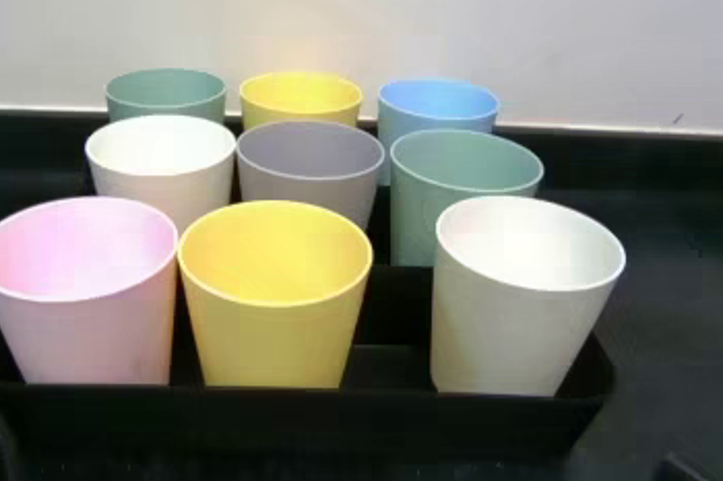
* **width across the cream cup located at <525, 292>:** 64 mm
